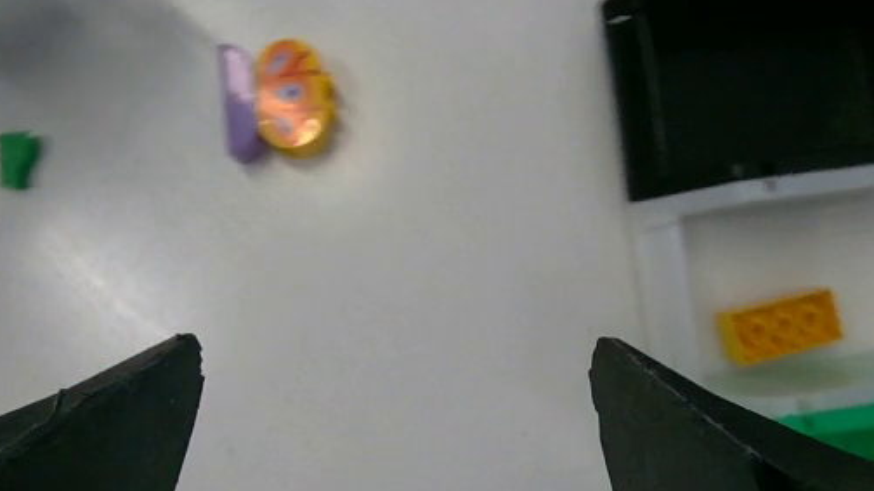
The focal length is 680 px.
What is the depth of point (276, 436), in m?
0.41
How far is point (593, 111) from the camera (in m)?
0.42
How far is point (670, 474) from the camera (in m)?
0.10
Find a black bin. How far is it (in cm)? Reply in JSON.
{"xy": [786, 45], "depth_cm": 42.4}
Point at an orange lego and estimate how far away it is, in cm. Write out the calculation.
Location: (781, 323)
Edges: (722, 342), (838, 313)
Apparent span = √((838 − 722)² + (342 − 313)²) = 120 px
Actual span ≈ 7.0 cm
Depth = focal length × actual span ÷ apparent span = 680 × 7.0 ÷ 120 = 39.7 cm
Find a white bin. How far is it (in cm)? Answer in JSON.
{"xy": [684, 287], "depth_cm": 37.4}
